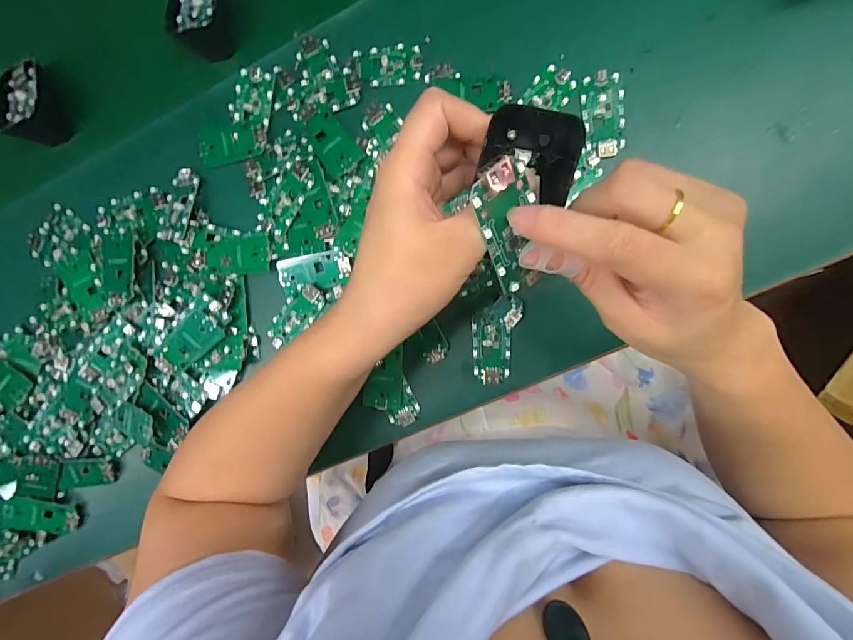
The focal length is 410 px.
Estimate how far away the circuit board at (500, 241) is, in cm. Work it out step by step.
Endpoints: (492, 164), (531, 280)
Actual span ≈ 5.5 cm
Span in the image = √((531 - 492)² + (280 - 164)²) = 122 px
Distance = focal length × actual span / span in the image = 410 × 5.5 / 122 = 18.5 cm
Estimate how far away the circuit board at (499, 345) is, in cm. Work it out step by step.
Endpoints: (504, 295), (484, 385)
Actual span ≈ 7.5 cm
Span in the image = √((504 - 484)² + (385 - 295)²) = 92 px
Distance = focal length × actual span / span in the image = 410 × 7.5 / 92 = 33.4 cm
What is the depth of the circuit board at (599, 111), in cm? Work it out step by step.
Endpoints: (600, 70), (606, 159)
Actual span ≈ 6.9 cm
Span in the image = √((606 - 600)² + (159 - 70)²) = 89 px
Distance = focal length × actual span / span in the image = 410 × 6.9 / 89 = 31.8 cm
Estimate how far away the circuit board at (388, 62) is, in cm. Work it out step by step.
Endpoints: (356, 71), (423, 61)
Actual span ≈ 5.5 cm
Span in the image = √((423 - 356)² + (71 - 61)²) = 68 px
Distance = focal length × actual span / span in the image = 410 × 5.5 / 68 = 33.2 cm
